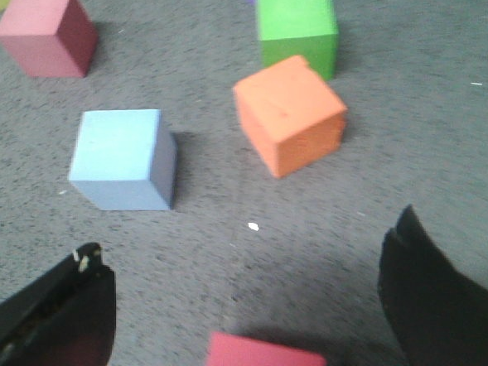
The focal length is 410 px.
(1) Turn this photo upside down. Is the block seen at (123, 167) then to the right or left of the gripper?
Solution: right
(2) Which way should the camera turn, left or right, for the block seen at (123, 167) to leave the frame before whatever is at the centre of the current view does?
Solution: right
